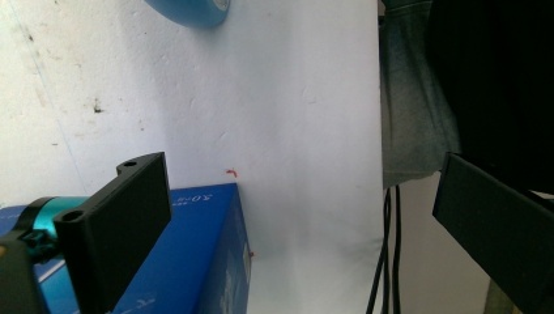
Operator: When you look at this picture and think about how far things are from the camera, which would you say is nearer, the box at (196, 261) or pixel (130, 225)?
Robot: pixel (130, 225)
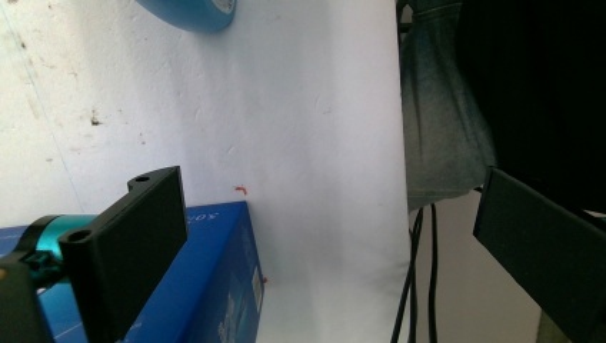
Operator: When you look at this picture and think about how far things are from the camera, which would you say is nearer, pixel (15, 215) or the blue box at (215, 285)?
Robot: the blue box at (215, 285)
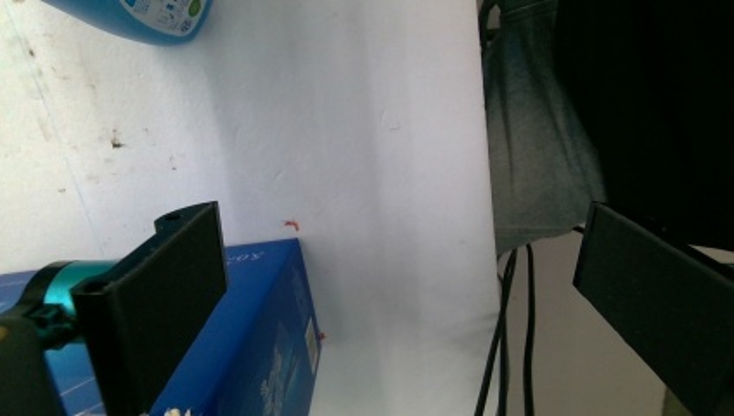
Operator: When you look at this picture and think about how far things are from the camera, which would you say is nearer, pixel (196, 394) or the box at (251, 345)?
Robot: pixel (196, 394)
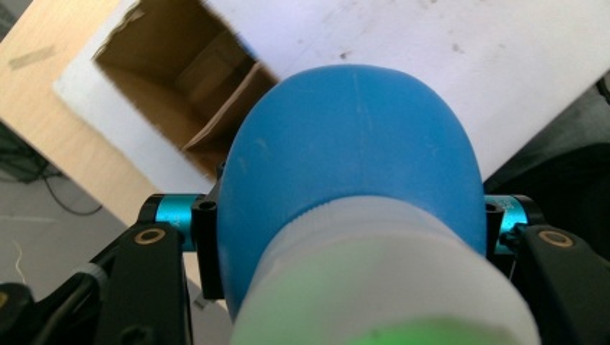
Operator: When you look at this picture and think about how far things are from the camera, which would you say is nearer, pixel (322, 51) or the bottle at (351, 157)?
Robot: the bottle at (351, 157)
